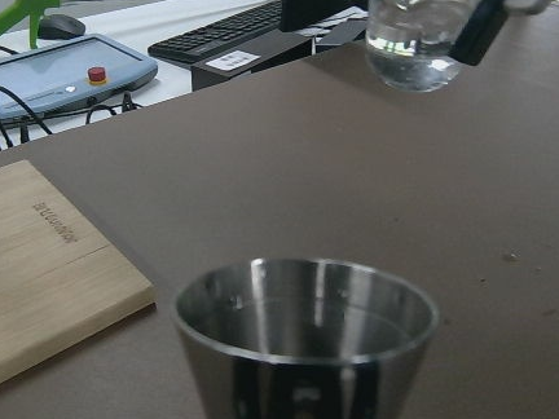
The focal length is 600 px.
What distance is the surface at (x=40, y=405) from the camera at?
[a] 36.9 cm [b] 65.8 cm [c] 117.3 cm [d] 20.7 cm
a

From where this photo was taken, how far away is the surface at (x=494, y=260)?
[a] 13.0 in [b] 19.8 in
b

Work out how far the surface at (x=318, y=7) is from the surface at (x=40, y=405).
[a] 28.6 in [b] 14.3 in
a

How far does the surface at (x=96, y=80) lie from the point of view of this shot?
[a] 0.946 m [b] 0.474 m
a

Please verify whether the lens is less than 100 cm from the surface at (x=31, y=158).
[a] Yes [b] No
a

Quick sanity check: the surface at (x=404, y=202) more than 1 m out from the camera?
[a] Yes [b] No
b

